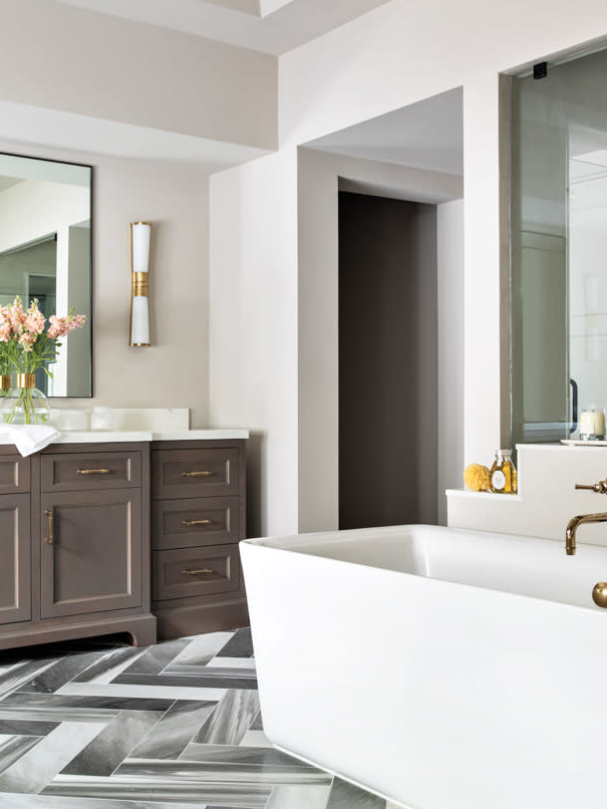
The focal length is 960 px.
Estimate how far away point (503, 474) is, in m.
3.211
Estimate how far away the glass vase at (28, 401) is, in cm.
406.2
